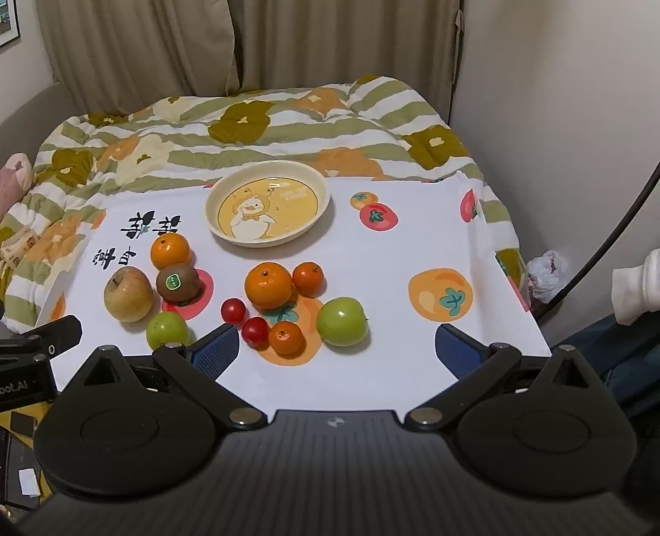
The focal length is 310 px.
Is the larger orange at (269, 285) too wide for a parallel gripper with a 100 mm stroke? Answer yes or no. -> No.
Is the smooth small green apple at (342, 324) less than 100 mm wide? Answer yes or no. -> Yes.
